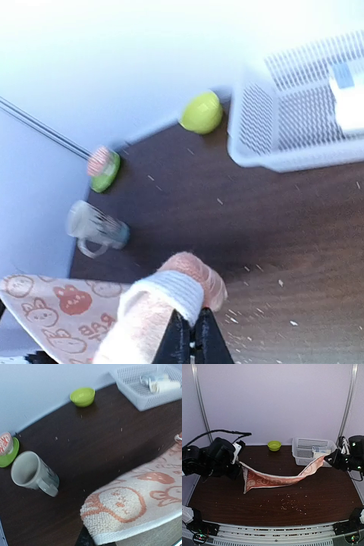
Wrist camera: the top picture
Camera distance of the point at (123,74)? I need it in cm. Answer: 63.4 cm.
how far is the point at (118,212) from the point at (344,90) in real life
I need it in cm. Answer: 57.9 cm.
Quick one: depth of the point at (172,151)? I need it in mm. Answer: 620 mm.
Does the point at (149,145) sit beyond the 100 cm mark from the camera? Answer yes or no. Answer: No.
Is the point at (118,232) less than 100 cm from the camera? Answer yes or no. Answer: Yes.
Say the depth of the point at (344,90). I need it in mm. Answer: 311 mm.
